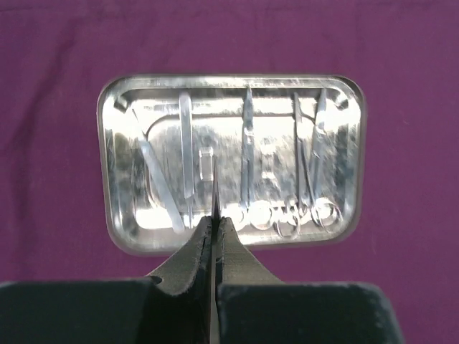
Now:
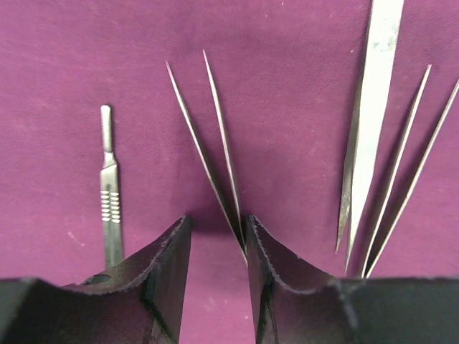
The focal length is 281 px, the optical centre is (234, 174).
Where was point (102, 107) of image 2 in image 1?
out of view
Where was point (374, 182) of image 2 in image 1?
out of view
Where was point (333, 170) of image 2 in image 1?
out of view
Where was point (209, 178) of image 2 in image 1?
out of view
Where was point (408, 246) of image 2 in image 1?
out of view
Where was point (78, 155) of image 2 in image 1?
out of view
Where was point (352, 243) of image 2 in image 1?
out of view
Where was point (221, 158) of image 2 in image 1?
out of view
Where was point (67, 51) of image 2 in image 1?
out of view
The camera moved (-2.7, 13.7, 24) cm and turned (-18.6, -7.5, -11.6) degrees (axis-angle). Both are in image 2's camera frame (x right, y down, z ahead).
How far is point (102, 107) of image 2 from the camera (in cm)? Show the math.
Match in image 1: out of view, so can't triangulate
Depth: about 12.3 cm
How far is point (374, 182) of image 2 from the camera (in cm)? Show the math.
Match in image 1: out of view, so can't triangulate
Depth: about 13.0 cm
